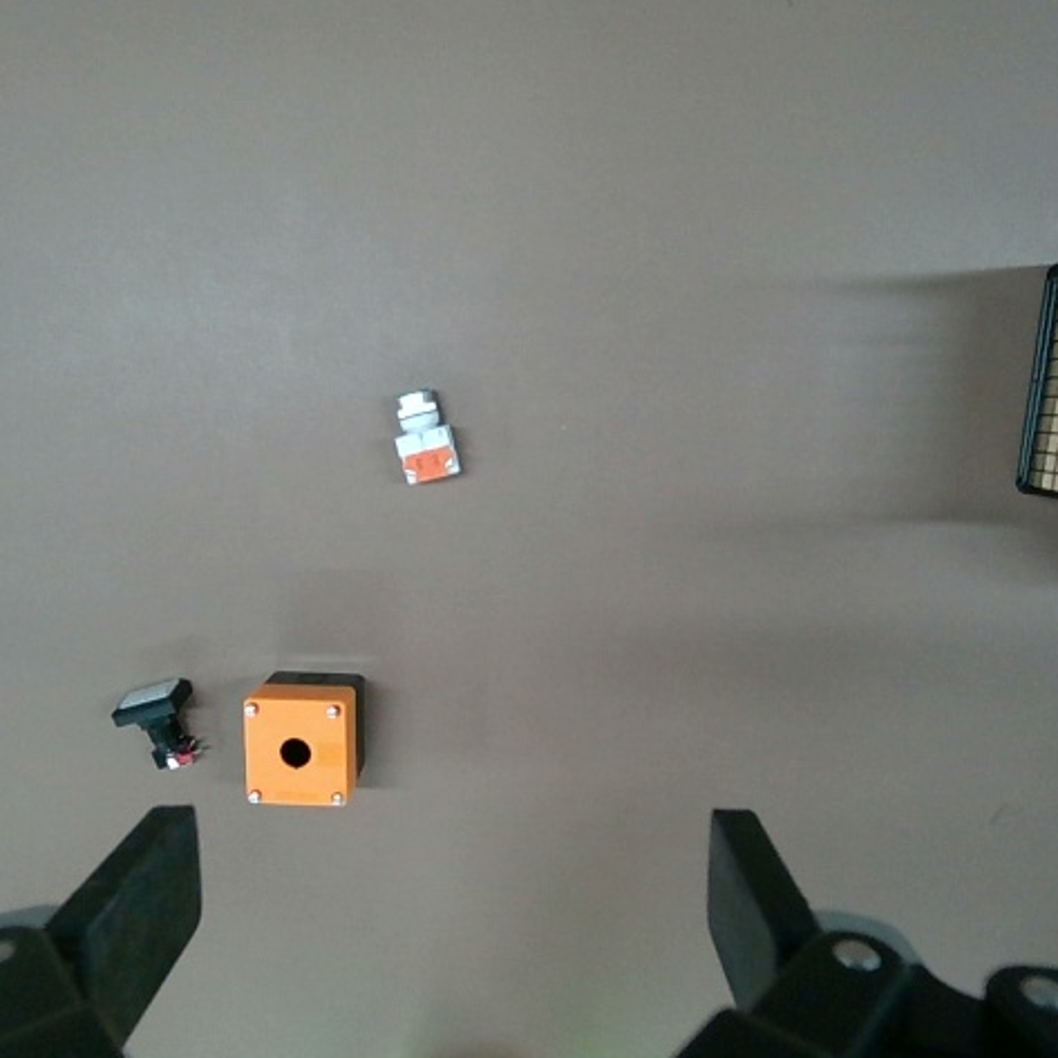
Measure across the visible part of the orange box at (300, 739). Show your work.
Physical size ≈ 8.2 cm
Edge pixels: (244, 739), (363, 739)
Size in the image = 363 - 244 = 119 px
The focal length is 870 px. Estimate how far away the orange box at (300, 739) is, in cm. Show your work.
Depth = focal length * physical size / size in the image = 870 * 8.2 / 119 = 59.9 cm
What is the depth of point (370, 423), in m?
0.63
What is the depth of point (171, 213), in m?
0.61
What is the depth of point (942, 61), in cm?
57.4
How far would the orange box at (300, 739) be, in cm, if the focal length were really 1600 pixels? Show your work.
Depth = focal length * physical size / size in the image = 1600 * 8.2 / 119 = 110.3 cm
